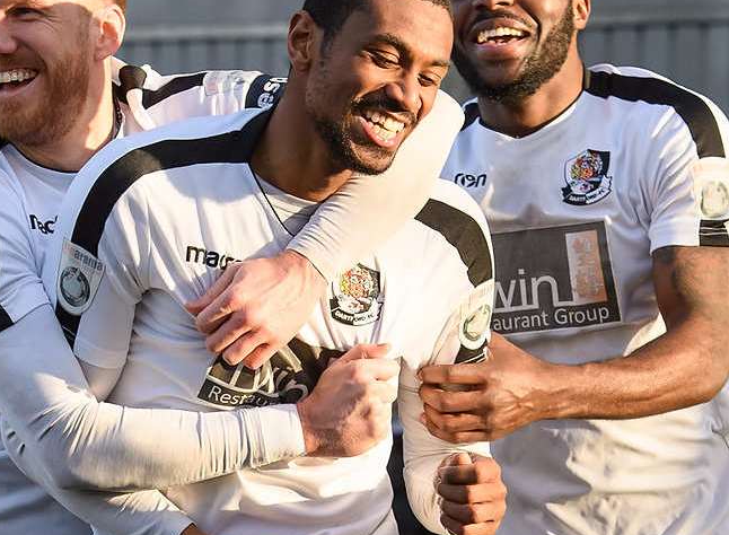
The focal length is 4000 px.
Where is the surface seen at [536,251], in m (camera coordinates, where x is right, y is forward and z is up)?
(0.39, 8.97, 0.04)

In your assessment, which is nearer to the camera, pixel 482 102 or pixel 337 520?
pixel 337 520

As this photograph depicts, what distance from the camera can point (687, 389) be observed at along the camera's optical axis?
27.3ft

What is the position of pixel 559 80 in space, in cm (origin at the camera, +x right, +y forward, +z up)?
(45, 919, 43)

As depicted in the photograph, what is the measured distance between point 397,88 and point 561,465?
7.05 ft

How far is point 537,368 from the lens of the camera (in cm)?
782

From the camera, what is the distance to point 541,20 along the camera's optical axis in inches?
357

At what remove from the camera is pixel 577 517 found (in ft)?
29.3

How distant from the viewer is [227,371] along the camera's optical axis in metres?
6.99

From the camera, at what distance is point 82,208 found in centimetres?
696

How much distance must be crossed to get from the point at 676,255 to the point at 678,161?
0.95ft

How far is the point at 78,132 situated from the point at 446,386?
1.17m

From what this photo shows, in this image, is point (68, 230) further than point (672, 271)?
No

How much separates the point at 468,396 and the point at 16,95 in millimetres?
1161

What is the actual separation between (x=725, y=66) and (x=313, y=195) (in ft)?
30.0

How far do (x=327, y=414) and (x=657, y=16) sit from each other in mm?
9908

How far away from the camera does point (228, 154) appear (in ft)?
23.6

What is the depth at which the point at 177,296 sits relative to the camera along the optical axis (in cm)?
698

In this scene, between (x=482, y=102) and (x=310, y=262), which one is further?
(x=482, y=102)

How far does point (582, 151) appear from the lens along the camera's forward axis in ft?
29.6

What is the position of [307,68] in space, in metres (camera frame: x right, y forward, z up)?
(-0.10, 7.17, 0.36)
